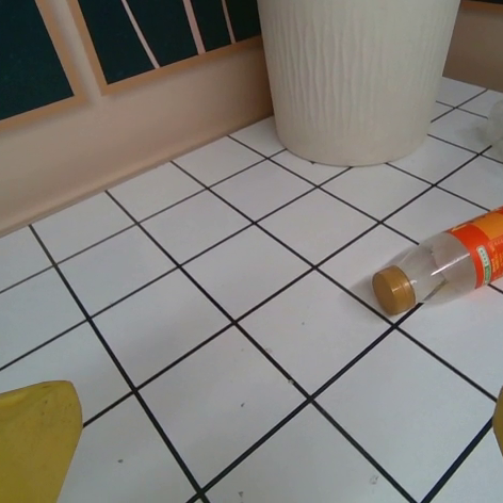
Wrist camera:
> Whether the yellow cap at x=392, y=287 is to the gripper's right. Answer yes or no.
Yes.
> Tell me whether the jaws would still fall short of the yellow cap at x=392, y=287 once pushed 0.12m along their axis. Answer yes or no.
Yes.
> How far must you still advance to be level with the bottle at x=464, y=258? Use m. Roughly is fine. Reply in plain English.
Around 0.24m forward.
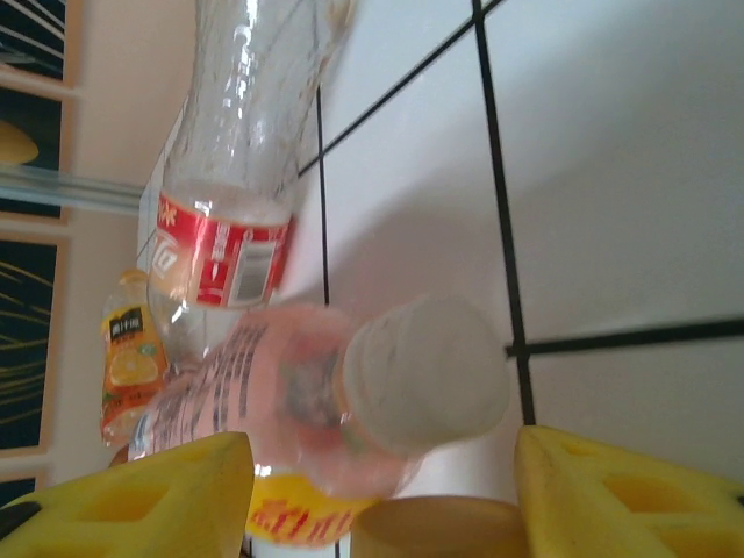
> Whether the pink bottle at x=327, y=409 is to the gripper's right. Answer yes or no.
No.
